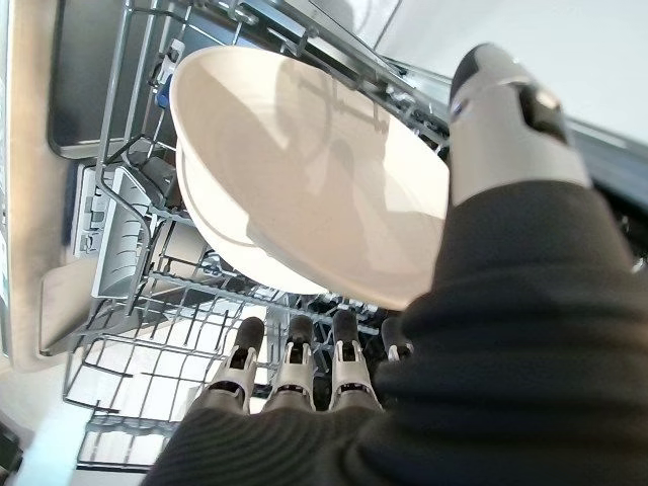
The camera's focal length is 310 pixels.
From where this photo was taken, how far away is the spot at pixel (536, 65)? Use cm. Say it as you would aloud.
twenty-five centimetres

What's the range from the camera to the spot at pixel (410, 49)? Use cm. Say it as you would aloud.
forty-two centimetres

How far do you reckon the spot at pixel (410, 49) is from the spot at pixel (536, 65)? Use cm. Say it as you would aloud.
twenty-two centimetres

